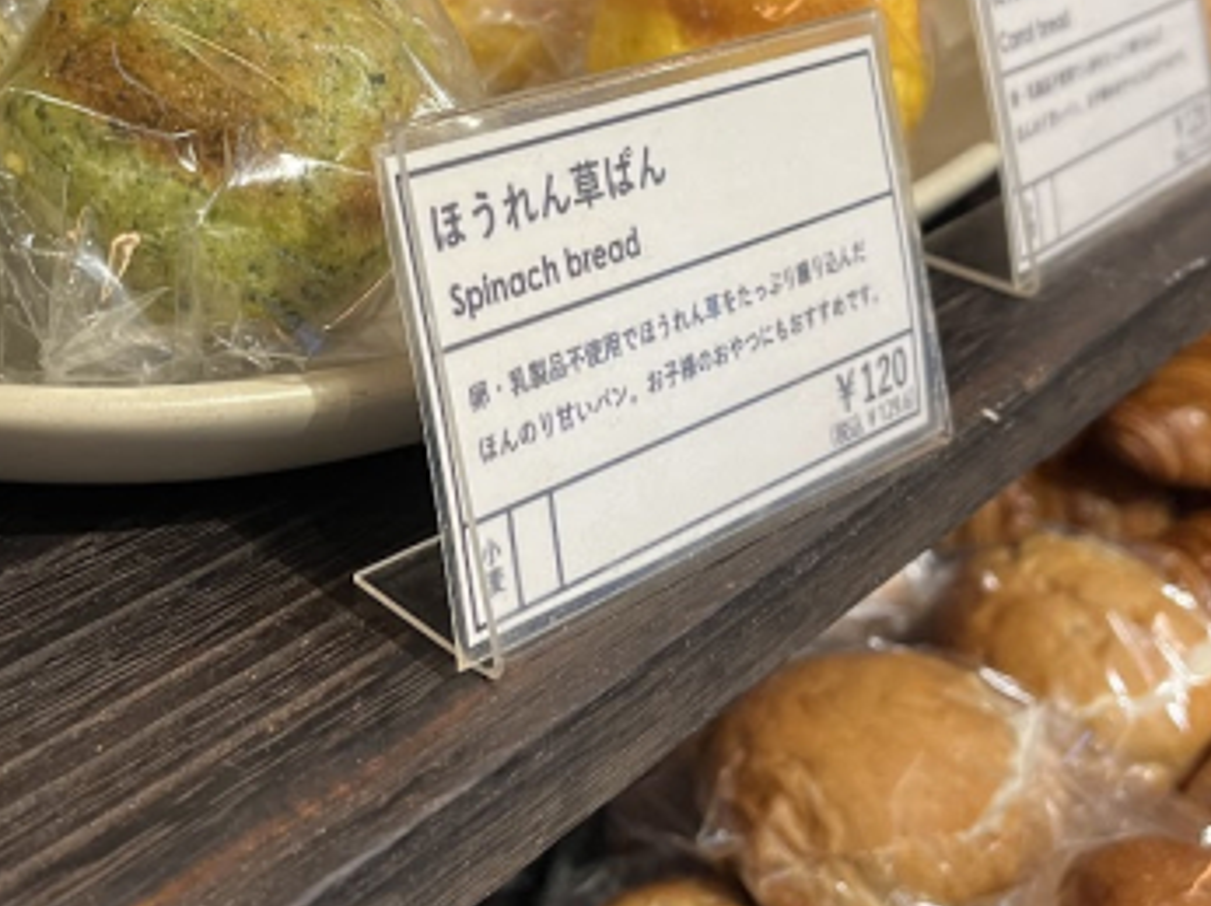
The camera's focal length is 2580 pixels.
1. Say the depth of the white ceramic plate at x=50, y=418. Reply in plain English.
Estimated at 40.8 cm.
2. Measure how far the plastic-wrapped bread roll at x=880, y=799 and pixel x=509, y=561 are from each other. Reply in plain English.
~18.8 cm
3. What's the depth to the clear plastic wrapper at x=204, y=152? Reply in plain English.
About 42.4 cm from the camera.
4. Using depth, how far is the clear plastic wrapper at x=204, y=152 from the white ceramic plate at x=50, y=418? Reply in plain English.
5.1 cm
